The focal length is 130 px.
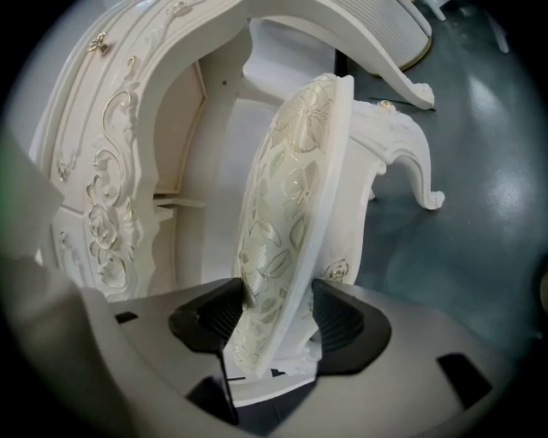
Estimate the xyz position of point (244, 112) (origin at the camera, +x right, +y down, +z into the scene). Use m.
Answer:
(-0.118, -0.397, 0.396)

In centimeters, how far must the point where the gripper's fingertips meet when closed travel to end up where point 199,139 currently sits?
45.1

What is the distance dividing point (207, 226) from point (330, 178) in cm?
40.5

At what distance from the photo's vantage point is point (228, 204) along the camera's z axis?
406mm

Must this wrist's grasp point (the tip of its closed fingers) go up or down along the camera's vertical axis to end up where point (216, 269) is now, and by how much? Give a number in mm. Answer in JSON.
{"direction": "down", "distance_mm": 122}

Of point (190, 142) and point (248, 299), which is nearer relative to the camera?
point (248, 299)

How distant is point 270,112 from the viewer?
0.437 metres

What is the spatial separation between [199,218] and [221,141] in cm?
26.2

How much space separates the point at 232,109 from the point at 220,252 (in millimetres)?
516

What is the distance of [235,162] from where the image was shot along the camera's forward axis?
1.316 ft

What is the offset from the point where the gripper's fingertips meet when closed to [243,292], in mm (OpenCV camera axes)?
(-19, 6, -12)

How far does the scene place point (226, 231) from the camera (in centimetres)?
41.3

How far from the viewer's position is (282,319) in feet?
0.275

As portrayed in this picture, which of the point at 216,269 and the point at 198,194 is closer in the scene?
the point at 198,194

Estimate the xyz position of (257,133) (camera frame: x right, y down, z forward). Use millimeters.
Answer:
(-69, -315, 423)

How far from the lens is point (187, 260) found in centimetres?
36.4

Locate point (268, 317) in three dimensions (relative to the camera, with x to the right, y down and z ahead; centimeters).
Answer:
(-0.6, 7.9, 8.8)

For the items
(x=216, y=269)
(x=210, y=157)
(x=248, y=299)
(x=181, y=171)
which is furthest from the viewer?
(x=216, y=269)

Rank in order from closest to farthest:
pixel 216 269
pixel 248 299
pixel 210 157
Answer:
1. pixel 248 299
2. pixel 210 157
3. pixel 216 269

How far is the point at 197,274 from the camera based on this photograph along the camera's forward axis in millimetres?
382

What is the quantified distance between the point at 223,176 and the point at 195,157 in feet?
0.348

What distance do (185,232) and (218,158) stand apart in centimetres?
25.7

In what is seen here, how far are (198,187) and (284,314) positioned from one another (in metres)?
0.407

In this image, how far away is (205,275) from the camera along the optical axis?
0.394 m

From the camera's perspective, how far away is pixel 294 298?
0.081 meters

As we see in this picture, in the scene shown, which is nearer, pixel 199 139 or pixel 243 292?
pixel 243 292
